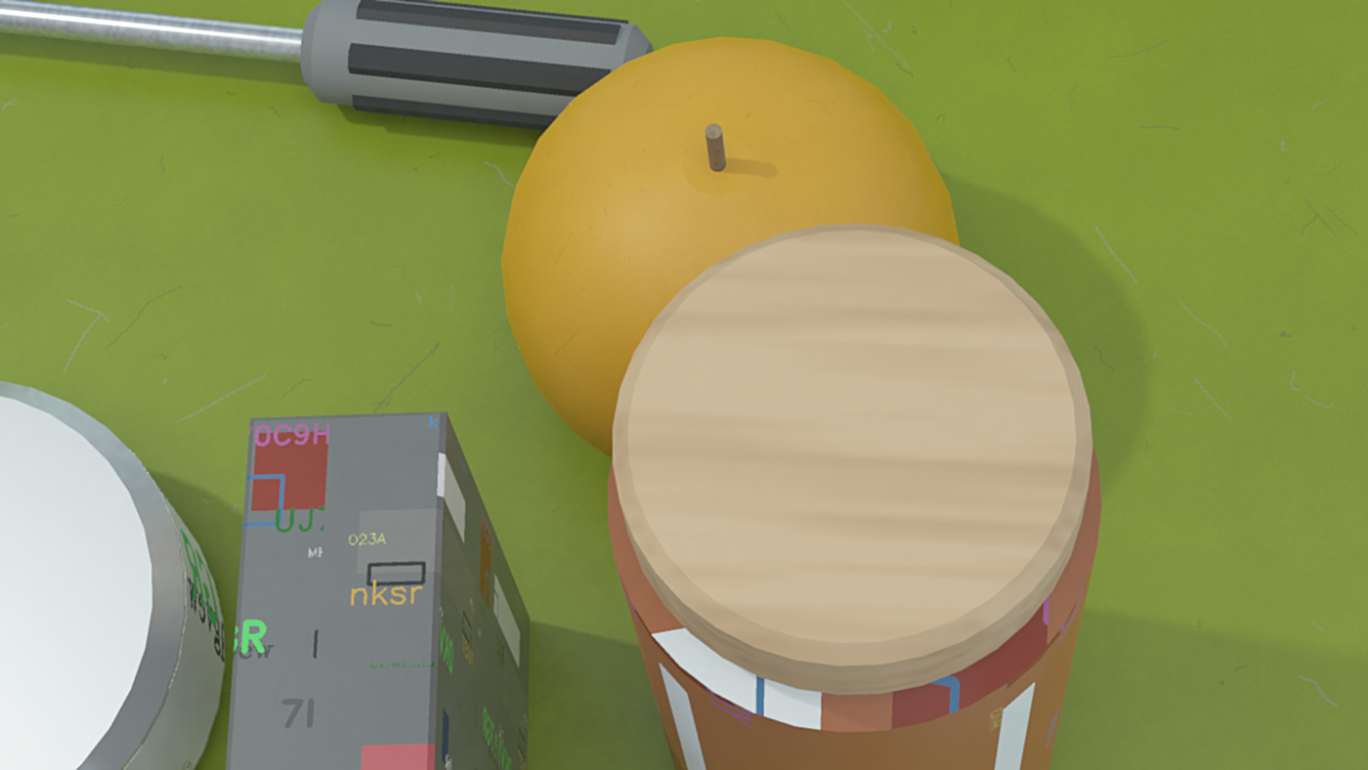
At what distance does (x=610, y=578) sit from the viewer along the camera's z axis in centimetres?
42.7

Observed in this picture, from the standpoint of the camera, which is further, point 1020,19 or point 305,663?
point 1020,19

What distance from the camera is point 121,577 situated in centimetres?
39.5

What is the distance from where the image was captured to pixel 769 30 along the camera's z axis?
1.535 feet

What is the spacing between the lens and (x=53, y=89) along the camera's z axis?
47.4cm

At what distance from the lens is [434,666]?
329 millimetres

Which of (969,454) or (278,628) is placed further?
(278,628)

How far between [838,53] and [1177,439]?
96 mm

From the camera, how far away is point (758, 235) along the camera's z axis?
0.376 metres

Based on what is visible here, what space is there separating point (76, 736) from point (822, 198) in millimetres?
139

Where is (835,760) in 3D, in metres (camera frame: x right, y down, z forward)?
(0.019, 0.046, 0.309)

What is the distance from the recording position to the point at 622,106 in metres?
0.390

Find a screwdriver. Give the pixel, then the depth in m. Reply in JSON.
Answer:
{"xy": [388, 52], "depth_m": 0.448}

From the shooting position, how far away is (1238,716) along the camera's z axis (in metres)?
0.409

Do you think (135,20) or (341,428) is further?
(135,20)

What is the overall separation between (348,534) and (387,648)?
1.7 centimetres

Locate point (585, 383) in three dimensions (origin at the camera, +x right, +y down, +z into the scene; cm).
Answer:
(-1.5, 0.0, 38.9)

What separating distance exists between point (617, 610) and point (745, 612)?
0.143 m
